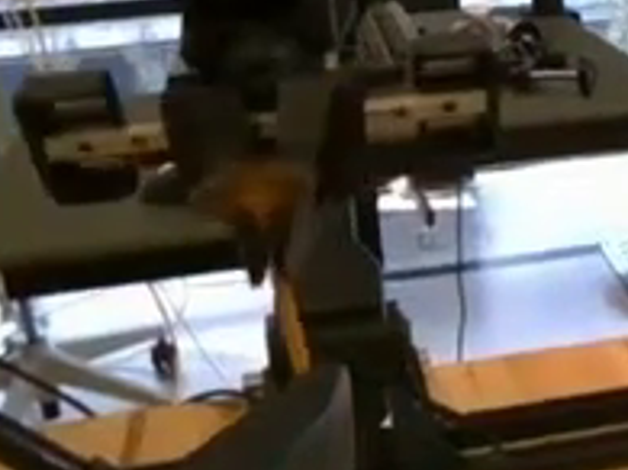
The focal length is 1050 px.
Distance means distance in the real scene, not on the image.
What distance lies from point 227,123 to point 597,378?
0.522 metres

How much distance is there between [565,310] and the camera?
277.3 centimetres

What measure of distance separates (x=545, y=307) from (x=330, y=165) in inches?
98.36

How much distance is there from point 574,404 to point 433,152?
1.320ft

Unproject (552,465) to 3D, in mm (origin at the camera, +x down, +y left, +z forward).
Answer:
(160, -167, 711)

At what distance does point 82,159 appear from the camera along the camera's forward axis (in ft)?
1.410

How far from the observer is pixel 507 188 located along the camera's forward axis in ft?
12.127

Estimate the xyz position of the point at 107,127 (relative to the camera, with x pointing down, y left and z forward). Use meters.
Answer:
(-0.042, 0.077, 0.426)

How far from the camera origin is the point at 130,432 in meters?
0.851

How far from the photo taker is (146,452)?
0.819m

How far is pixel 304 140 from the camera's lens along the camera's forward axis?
15.14 inches

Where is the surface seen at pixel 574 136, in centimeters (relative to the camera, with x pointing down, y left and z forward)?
(-10.3, -27.4, 106.6)

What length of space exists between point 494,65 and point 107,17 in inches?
117.32

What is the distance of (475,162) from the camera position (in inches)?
17.05

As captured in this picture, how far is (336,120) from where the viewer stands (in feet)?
1.300

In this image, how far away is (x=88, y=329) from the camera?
284.0cm

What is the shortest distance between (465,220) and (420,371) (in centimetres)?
269.6
